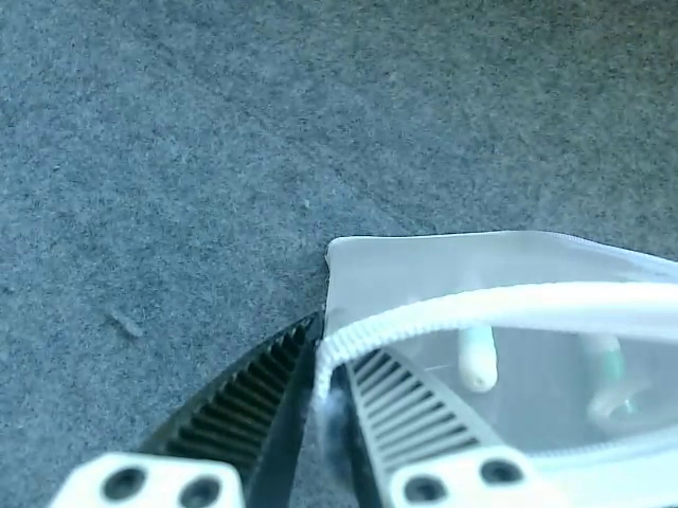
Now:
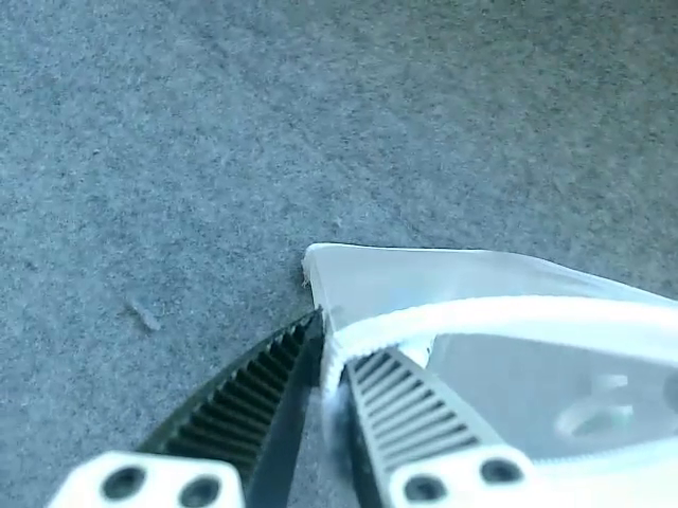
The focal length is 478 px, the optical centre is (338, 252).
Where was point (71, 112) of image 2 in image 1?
[26, 132]
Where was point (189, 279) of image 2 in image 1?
[165, 282]
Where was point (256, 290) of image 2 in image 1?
[234, 283]
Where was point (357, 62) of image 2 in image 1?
[305, 41]
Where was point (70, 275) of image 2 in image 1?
[47, 294]
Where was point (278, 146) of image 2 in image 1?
[236, 136]
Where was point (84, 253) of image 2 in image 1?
[58, 270]
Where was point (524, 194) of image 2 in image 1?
[489, 149]
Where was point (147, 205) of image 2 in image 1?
[114, 214]
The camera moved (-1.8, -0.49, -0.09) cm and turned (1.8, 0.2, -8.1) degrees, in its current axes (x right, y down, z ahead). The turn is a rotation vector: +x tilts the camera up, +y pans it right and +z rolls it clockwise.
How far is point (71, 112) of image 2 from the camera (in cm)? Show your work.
Match in image 1: (26, 132)
Lens distortion: small
Corrected for the turn = (26, 132) rotated by (-1.8, -0.2, 8.1) degrees = (45, 105)
Parallax in x = 45 - 71 = -26 px
Pixels from centre = 45 - 338 = -293 px
Depth = (focal length × move right - pixels from centre × move ahead) / parallax = (478 × (-1.8) - (-293) × (-0.09)) / (-26) = (-860.4 - 26.37) / (-26) = -886.77 / (-26) = 34.1 cm
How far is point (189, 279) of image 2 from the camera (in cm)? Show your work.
Match in image 1: (165, 282)
Lens distortion: small
Corrected for the turn = (165, 282) rotated by (-1.8, -0.2, 8.1) degrees = (159, 272)
Parallax in x = 159 - 189 = -30 px
Pixels from centre = 159 - 338 = -179 px
Depth = (focal length × move right - pixels from centre × move ahead) / parallax = (478 × (-1.8) - (-179) × (-0.09)) / (-30) = (-860.4 - 16.11) / (-30) = -876.51 / (-30) = 29.2 cm
